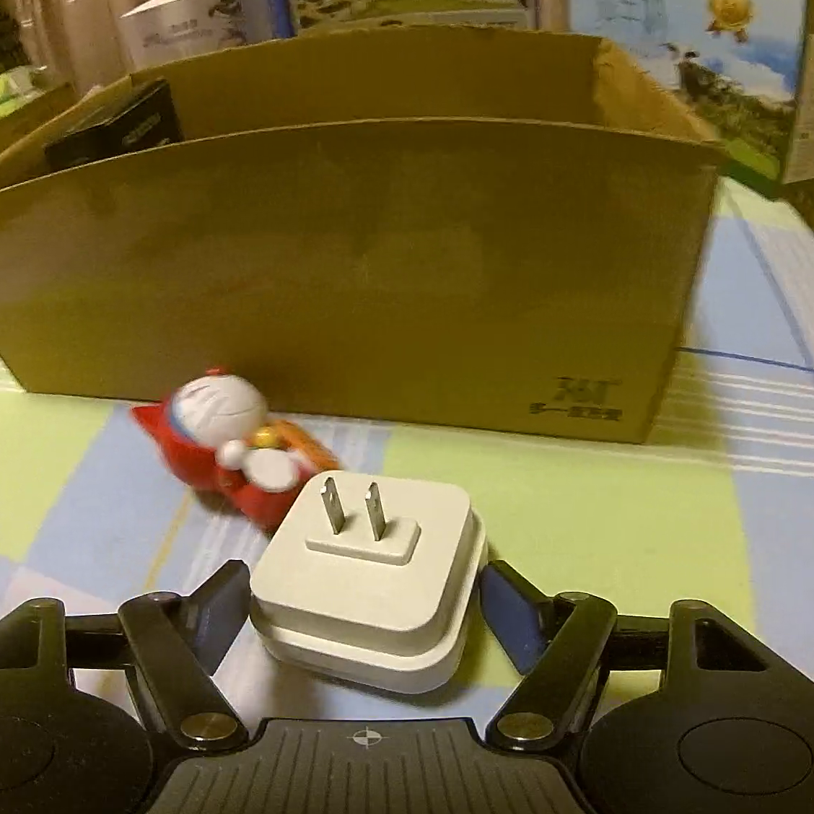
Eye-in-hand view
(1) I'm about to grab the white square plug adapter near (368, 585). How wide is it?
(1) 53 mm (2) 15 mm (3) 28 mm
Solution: 1
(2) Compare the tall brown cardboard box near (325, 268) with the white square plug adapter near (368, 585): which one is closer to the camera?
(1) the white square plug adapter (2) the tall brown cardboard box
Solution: 1
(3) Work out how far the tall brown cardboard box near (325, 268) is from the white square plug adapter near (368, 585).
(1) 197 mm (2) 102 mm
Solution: 2
